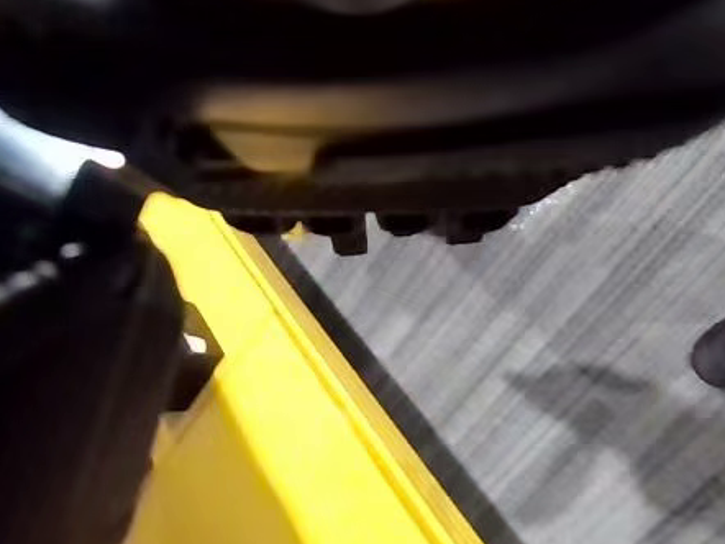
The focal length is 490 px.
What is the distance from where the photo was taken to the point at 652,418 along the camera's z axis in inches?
23.85

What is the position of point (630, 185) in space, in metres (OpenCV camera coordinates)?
(0.336, -0.105, 0.672)

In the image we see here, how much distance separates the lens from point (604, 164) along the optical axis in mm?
55

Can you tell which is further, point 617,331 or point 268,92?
point 617,331

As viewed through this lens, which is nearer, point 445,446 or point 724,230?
point 724,230

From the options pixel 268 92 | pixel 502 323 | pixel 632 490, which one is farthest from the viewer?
pixel 502 323

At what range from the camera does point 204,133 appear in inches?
1.84

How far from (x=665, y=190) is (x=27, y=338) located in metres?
0.732

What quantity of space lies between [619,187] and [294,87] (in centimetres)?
72.2

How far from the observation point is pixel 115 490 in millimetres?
56

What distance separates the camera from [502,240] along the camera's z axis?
0.749 meters

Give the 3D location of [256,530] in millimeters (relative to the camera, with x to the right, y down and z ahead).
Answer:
(-135, 332, 603)

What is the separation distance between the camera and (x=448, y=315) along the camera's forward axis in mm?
771

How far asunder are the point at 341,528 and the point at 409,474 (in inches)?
3.95

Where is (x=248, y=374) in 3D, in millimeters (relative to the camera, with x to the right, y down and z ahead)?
(-157, 141, 663)

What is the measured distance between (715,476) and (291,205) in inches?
26.88

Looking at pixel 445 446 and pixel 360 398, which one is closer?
pixel 360 398

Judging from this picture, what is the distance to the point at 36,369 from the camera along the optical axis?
0.142 ft

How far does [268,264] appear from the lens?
77.9 cm

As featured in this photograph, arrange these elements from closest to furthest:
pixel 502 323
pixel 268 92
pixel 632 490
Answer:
pixel 268 92
pixel 632 490
pixel 502 323

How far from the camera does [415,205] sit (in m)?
0.061

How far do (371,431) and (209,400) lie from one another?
262mm

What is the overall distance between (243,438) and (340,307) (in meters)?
0.309
